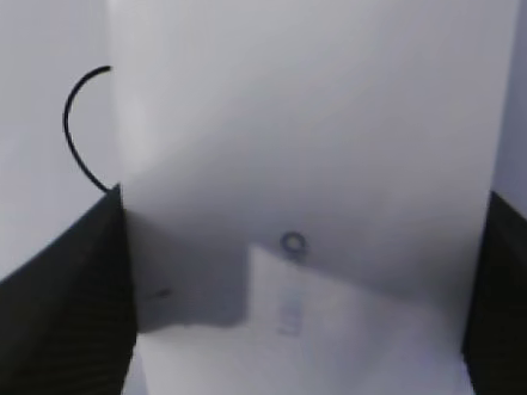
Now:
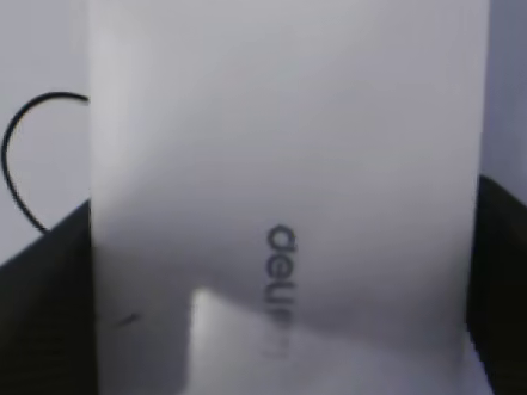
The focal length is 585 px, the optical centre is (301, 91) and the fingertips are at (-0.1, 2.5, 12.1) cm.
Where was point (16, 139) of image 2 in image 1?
[75, 107]
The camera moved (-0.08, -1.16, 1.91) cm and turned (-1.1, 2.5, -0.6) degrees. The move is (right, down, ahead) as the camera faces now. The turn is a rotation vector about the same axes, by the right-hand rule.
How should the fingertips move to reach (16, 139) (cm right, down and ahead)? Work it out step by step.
Match in image 1: (75, 107)
Lens distortion: small
Without the rotation = (75, 107) rotated by (1.1, -2.5, 0.6) degrees = (45, 93)
Shift in y = 93 - 139 = -46 px
Pixels from centre = 93 - 91 = 2 px
Depth = (focal length * move down - pixels from centre * move ahead) / shift = (585 * (-1.16) - 2 * 1.91) / (-46) = (-678.6 - 3.82) / (-46) = -682.42 / (-46) = 14.8 cm
Right of the camera = (x - centre x) * depth / focal length = (16 - 301) * 14.8 / 585 = -7.2 cm
Down from the camera = (y - centre y) * depth / focal length = (139 - 91) * 14.8 / 585 = 1.2 cm
Offset = (right, down, depth) - fingertips = (-7.2, 1.2, 14.8) - (-0.1, 2.5, 12.1) = (-7.1, -1.3, 2.7) cm
Between the fingers? no
